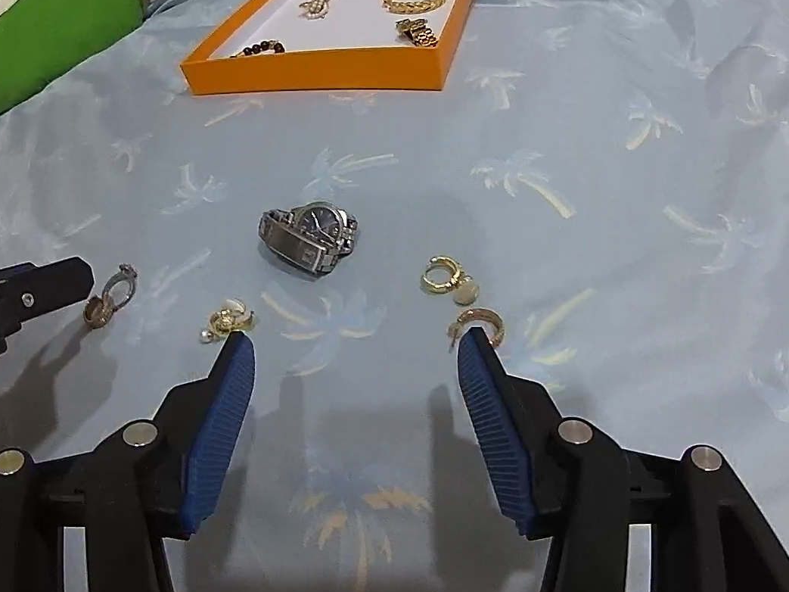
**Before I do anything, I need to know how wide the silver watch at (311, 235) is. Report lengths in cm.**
approximately 4 centimetres

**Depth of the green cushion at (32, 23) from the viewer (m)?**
approximately 0.48 metres

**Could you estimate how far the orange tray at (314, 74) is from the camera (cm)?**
approximately 30 centimetres

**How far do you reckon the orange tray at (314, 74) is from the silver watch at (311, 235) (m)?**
approximately 0.15 metres

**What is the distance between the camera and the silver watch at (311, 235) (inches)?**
approximately 8 inches

